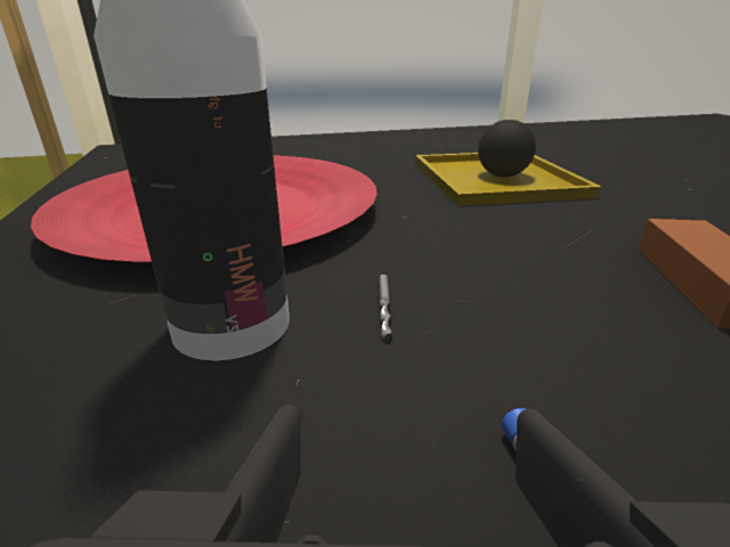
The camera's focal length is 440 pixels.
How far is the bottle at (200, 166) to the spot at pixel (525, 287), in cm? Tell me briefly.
Roughly 19.2 cm in a straight line.
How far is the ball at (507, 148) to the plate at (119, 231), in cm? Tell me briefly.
Roughly 34.5 cm in a straight line.
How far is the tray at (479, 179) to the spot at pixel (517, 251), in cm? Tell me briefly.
Roughly 16.8 cm in a straight line.
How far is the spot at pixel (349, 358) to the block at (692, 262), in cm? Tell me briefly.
Roughly 20.1 cm in a straight line.
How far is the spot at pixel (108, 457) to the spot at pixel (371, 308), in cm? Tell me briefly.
Roughly 13.6 cm in a straight line.
